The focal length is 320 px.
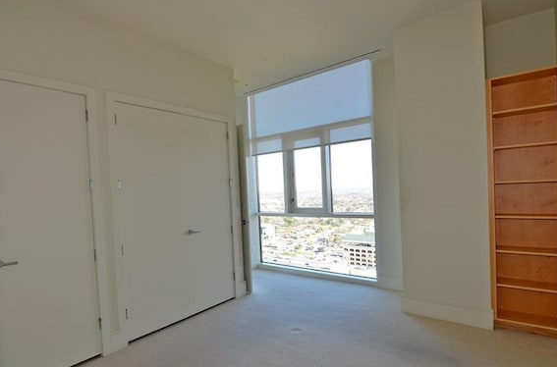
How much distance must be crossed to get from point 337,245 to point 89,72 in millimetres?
3680

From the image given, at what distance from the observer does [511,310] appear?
3.10 m

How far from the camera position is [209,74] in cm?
370

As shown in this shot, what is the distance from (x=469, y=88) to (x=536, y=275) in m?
1.83

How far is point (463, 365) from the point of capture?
234 centimetres

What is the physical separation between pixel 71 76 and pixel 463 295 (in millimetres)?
3900

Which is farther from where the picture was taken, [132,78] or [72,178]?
[132,78]

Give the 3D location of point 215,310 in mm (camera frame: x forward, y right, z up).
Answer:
(3534, -708, -1429)

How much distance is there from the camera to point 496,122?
3.15 metres

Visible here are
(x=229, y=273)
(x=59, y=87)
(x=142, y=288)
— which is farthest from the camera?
(x=229, y=273)

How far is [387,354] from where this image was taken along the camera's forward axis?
251 centimetres

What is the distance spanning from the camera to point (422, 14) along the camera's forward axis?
3.05 metres

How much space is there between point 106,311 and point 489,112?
375 cm

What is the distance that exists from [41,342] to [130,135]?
1770 mm

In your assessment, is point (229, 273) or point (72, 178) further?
point (229, 273)

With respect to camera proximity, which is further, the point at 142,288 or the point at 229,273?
the point at 229,273

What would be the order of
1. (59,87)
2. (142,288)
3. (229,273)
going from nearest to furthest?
(59,87) < (142,288) < (229,273)

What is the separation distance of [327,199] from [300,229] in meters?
0.76

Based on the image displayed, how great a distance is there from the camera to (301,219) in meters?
5.02

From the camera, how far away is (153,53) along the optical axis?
3.12 meters

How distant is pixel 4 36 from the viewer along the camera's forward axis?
7.15 ft

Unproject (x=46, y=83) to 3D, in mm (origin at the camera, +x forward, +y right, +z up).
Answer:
(2357, -1744, 748)

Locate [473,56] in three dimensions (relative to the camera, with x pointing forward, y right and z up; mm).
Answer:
(2930, 1725, 1128)
